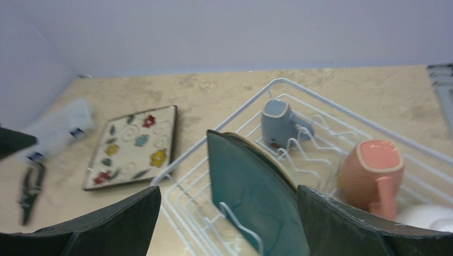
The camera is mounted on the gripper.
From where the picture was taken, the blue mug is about 39 centimeters away.
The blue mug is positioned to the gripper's right.
